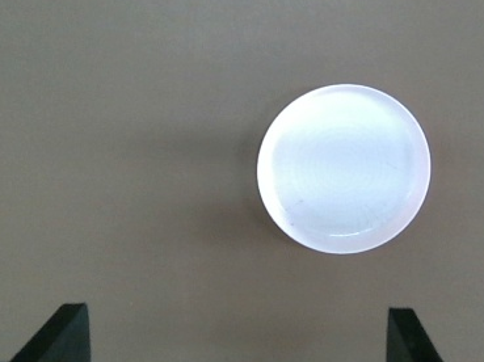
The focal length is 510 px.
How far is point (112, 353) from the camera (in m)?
0.588
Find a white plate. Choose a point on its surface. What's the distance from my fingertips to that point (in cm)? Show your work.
Where the fingertips would meet: pixel (242, 319), depth ≈ 16.4 cm
White plate: pixel (344, 155), depth ≈ 55.3 cm
Ahead = object depth − fingertip depth = 55.3 − 16.4 = 38.9 cm
Right of the fingertips ≈ 8.5 cm
Down from the fingertips ≈ -3.7 cm
Distance = √(ahead² + right² + down²) = √(38.9² + 8.5² + (-3.7)²) = 40.0 cm
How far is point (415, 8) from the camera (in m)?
0.534
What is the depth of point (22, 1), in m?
0.527
